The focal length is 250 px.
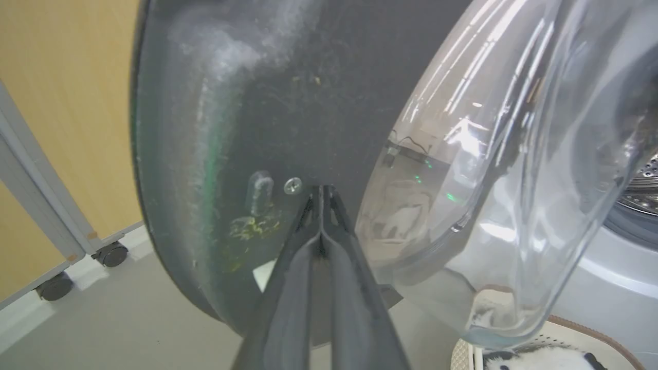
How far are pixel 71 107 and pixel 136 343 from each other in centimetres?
49.7

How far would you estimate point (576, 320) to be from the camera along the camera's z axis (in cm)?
46.2

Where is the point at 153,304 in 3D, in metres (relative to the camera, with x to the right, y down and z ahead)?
(-0.404, 0.296, 0.574)

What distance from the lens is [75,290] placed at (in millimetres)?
593

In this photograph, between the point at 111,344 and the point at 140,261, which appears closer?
the point at 111,344

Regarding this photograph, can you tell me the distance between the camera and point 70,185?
526mm

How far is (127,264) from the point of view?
26.04 inches

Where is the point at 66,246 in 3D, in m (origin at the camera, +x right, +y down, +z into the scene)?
(-0.629, 0.164, 0.577)

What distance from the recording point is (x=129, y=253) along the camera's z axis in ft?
2.268

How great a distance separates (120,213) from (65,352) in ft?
1.042

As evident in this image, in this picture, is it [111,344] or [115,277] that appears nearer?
[111,344]

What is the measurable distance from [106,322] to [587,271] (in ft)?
3.210

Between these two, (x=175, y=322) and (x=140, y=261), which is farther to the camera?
(x=140, y=261)

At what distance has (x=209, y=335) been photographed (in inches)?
20.80

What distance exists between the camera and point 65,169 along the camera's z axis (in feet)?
1.657

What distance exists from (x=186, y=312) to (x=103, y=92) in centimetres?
50.5

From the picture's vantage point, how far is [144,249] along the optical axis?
2.298 feet
